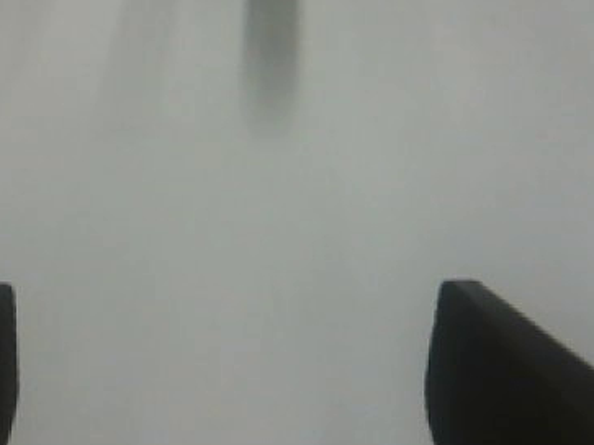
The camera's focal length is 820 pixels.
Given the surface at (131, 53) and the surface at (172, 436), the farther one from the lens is the surface at (131, 53).
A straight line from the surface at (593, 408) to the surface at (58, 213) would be 34.1 centimetres long.
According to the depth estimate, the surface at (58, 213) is 39.7 centimetres from the camera.
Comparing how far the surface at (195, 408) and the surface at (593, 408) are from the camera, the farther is the surface at (195, 408).
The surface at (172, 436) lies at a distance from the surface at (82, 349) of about 5.5 centimetres.
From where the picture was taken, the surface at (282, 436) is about 35.0 centimetres away.
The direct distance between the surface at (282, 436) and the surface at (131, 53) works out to 23.0 centimetres.
